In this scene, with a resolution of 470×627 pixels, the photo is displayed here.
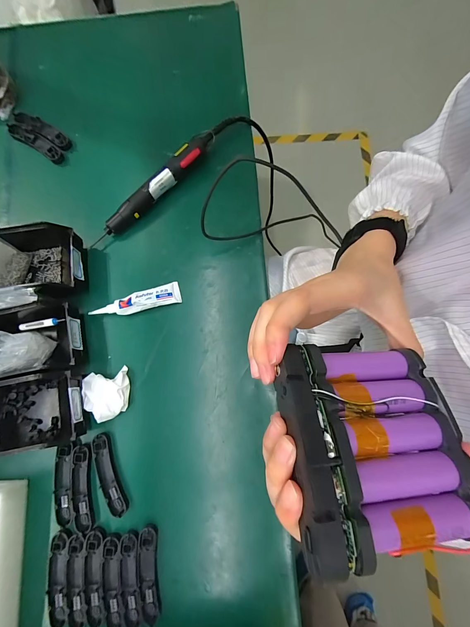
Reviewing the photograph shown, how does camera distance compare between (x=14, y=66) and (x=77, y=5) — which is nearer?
(x=14, y=66)

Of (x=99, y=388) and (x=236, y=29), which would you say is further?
(x=236, y=29)

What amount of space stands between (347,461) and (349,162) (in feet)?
5.94

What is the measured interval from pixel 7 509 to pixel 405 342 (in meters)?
0.55

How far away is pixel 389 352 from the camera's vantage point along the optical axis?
19.3 centimetres

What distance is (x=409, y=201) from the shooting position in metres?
0.29

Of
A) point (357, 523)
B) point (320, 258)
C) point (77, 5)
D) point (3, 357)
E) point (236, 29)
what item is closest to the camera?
point (357, 523)

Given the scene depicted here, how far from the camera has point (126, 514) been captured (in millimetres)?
400

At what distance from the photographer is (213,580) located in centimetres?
38.4

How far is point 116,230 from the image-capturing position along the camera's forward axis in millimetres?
491

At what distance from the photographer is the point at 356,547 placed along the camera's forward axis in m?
0.12

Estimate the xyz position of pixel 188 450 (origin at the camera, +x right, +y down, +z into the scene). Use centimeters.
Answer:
(-7.5, 21.8, 41.8)

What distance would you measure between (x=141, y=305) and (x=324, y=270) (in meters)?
0.32

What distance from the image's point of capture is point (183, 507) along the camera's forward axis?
402 millimetres

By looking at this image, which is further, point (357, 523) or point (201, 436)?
point (201, 436)

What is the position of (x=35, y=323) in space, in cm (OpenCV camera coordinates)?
(-32.6, 1.7, 43.3)

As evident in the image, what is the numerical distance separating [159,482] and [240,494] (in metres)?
0.13

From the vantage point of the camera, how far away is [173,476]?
1.352 feet

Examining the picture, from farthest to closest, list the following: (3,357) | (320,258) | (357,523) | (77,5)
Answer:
(77,5)
(320,258)
(3,357)
(357,523)

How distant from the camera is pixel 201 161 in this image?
0.52 meters

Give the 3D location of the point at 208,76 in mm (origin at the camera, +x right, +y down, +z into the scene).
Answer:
(-60, -501, 613)

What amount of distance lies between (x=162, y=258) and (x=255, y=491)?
41.2 centimetres

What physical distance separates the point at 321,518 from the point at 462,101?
13.82 inches
